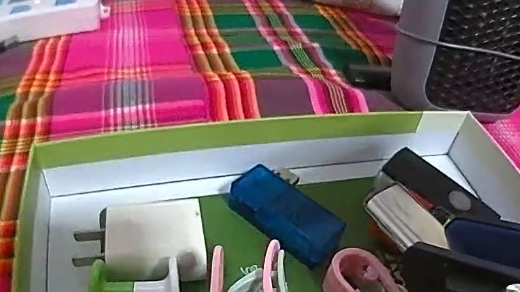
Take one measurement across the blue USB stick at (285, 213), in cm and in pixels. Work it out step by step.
True size ≈ 2.6 cm
Endpoints: (268, 237), (302, 191)
Size in pixels = √((302 − 268)² + (237 − 191)²) = 57 px
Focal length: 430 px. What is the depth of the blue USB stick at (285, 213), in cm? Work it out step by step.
Depth = focal length × true size ÷ size in pixels = 430 × 2.6 ÷ 57 = 19.6 cm
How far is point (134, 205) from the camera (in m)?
0.174
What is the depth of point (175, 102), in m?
0.254
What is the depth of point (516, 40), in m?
0.228
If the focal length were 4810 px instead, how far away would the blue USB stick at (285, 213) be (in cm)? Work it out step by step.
Depth = focal length × true size ÷ size in pixels = 4810 × 2.6 ÷ 57 = 219.4 cm
